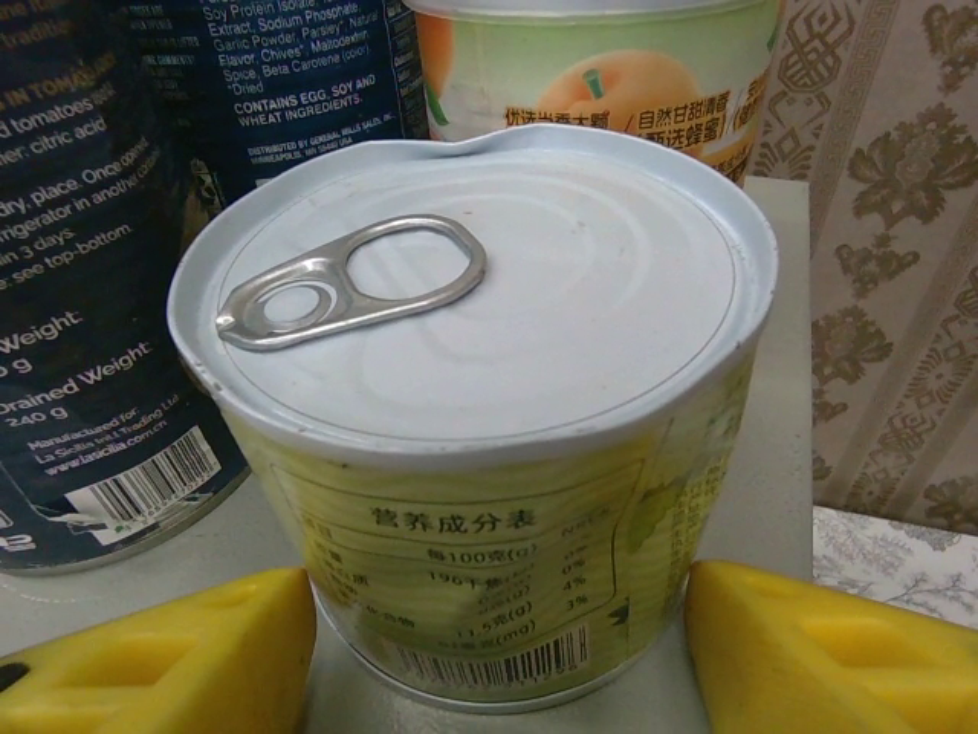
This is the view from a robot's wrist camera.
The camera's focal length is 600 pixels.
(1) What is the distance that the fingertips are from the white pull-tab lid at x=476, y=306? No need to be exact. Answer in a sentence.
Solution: The gap from the gripper tips to the white pull-tab lid at x=476, y=306 is around 5 cm.
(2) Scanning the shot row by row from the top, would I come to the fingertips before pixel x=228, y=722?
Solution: Yes.
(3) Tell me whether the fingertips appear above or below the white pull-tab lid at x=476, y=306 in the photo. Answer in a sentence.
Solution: In the photo, the fingertips are below the white pull-tab lid at x=476, y=306.
